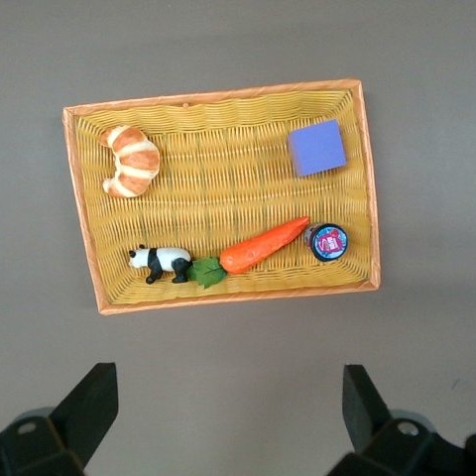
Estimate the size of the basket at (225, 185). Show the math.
Physical size ≈ 39.6 cm
Opposite edges: (79, 211), (374, 182)
Apparent size = sqrt((374 - 79)^2 + (211 - 182)^2) = 296 px
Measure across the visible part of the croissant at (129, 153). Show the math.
Physical size ≈ 9.7 cm
Opposite edges: (127, 126), (133, 197)
Apparent size = sqrt((133 - 127)^2 + (197 - 126)^2) = 71 px
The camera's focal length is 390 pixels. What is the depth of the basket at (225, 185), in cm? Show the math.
Distance = focal length * physical size / apparent size = 390 * 39.6 / 296 = 52.2 cm
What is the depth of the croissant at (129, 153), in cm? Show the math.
Distance = focal length * physical size / apparent size = 390 * 9.7 / 71 = 53.3 cm
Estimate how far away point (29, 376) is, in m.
0.608
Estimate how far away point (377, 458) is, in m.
0.090
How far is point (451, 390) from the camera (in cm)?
61.7
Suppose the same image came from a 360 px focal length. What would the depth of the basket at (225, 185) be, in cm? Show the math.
Distance = focal length * physical size / apparent size = 360 * 39.6 / 296 = 48.2 cm
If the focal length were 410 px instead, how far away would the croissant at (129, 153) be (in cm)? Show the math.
Distance = focal length * physical size / apparent size = 410 * 9.7 / 71 = 56.0 cm
